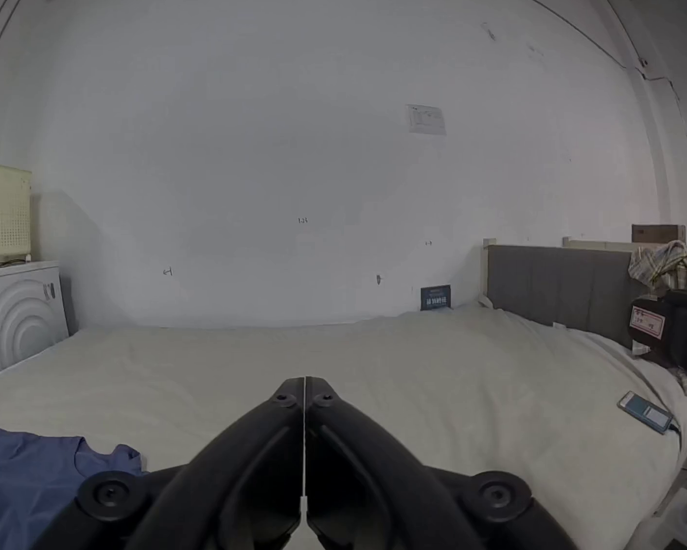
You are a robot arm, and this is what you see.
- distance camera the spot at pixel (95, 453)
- roughly 28.9 cm
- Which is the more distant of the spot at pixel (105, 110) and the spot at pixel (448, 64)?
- the spot at pixel (448, 64)
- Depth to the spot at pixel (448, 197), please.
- roughly 132.3 cm
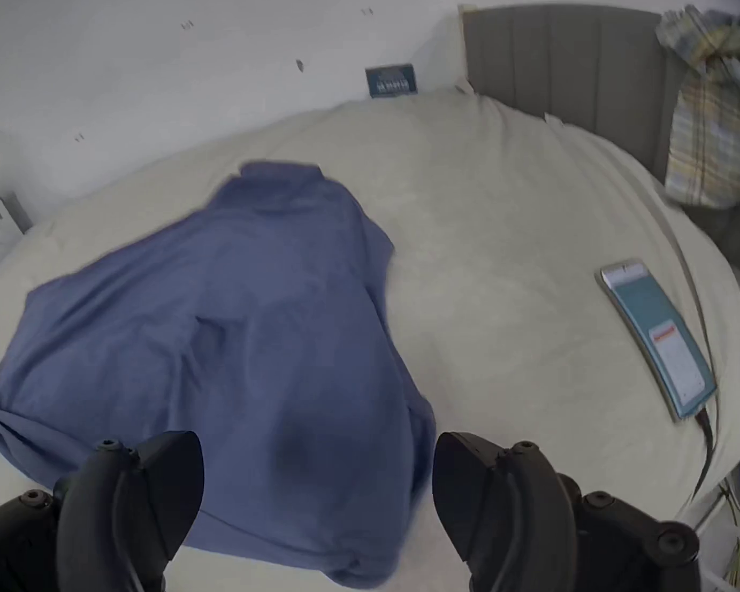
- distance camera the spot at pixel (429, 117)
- roughly 63.5 cm
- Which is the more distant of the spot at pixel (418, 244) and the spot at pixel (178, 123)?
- the spot at pixel (178, 123)
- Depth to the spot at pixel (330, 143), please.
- roughly 57.5 cm
